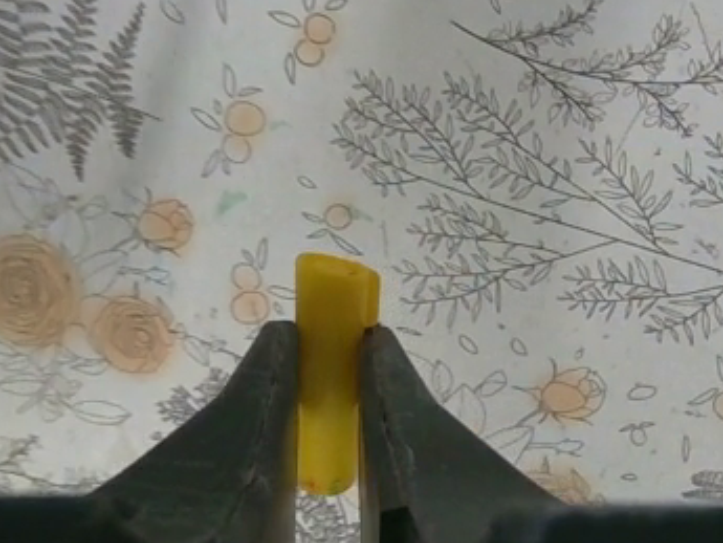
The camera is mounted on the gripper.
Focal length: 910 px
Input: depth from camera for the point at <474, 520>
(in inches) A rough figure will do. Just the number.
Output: 3
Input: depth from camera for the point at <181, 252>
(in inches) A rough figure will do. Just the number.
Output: 12
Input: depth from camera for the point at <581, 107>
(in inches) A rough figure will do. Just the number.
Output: 11
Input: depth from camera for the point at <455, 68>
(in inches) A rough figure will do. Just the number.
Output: 11
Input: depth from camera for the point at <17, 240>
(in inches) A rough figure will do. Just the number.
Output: 12
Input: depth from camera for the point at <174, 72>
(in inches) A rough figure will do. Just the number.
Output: 11
